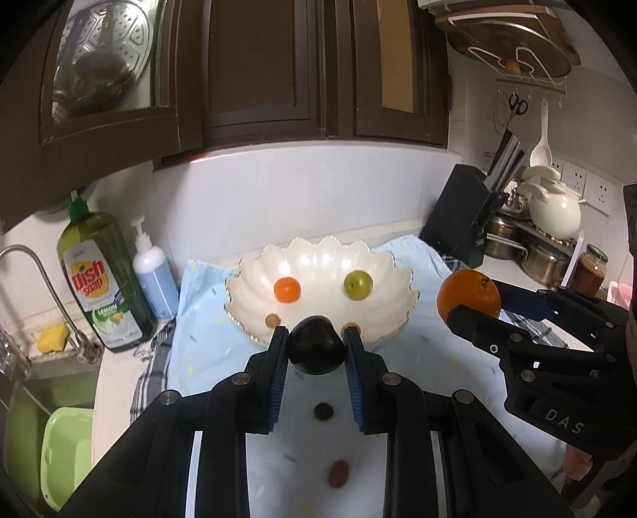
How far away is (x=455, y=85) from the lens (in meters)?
0.483

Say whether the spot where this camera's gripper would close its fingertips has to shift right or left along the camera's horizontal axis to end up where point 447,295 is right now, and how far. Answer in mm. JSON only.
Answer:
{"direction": "right", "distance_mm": 83}

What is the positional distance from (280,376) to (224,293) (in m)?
0.359

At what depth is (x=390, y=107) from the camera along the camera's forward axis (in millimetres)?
492

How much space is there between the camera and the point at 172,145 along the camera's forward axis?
26.8 cm

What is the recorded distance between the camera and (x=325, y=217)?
0.491 m

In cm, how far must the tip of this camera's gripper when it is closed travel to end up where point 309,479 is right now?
17.6

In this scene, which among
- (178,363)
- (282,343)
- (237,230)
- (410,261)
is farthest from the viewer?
(410,261)

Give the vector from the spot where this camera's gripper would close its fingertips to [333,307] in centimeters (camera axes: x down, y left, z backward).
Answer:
(2.4, -3.0, -26.6)

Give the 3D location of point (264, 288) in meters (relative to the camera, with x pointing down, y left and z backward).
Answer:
(0.030, 0.088, -0.416)

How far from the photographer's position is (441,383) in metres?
0.262

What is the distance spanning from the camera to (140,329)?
31.2 cm

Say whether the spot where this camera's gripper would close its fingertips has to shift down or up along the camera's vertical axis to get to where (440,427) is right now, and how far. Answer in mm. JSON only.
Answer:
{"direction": "down", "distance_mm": 17}

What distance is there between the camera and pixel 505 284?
134 mm

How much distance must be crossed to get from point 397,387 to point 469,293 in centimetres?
8.7

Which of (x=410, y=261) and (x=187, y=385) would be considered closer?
(x=187, y=385)

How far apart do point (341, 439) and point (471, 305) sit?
0.195m

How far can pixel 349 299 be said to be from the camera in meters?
0.410

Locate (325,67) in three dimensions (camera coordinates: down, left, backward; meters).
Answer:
(-0.471, -0.024, -0.421)

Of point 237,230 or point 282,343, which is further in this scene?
point 237,230

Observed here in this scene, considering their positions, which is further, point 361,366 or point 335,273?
point 335,273

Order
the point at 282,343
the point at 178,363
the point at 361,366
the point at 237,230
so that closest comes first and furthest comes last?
1. the point at 361,366
2. the point at 282,343
3. the point at 178,363
4. the point at 237,230

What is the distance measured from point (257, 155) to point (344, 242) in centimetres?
25.7

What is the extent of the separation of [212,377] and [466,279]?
0.303 m

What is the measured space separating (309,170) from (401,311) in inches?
11.56

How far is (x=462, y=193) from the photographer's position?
0.438 metres

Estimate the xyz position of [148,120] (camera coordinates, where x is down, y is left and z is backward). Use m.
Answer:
(-0.189, 0.210, -0.209)
